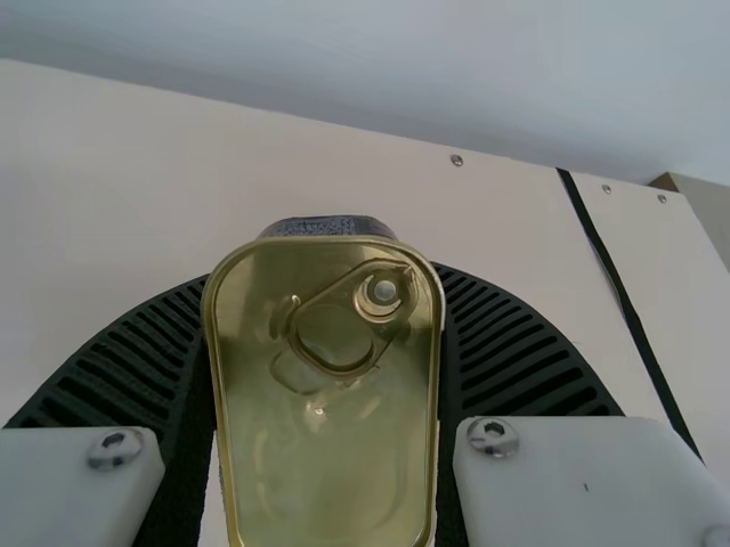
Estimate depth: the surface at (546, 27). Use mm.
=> 412 millimeters
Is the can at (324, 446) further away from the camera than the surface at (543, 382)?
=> Yes
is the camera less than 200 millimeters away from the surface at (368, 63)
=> No
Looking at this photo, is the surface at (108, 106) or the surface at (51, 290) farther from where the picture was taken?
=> The surface at (108, 106)
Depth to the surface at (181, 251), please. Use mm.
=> 280 millimeters
